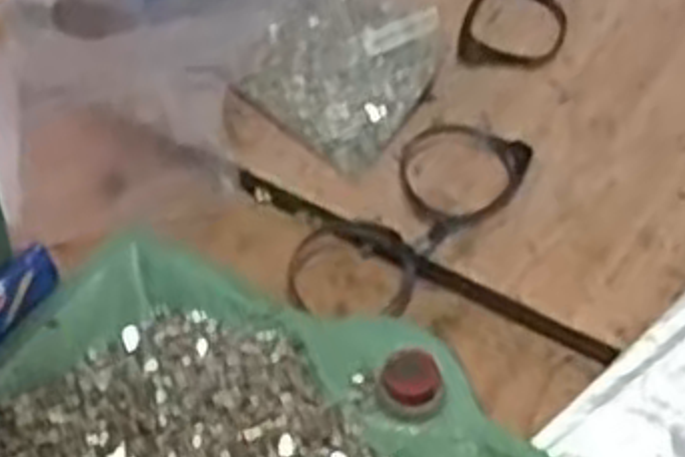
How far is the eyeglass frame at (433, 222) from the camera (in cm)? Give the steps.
Opposite edges: (300, 205), (509, 203)
Real size ≈ 10.0 cm
Size in the image = sqrt((509 - 300)^2 + (205 - 203)^2) = 209 px
Focal length ≈ 1330 px
Distance = focal length * real size / size in the image = 1330 * 10.0 / 209 = 63.6 cm
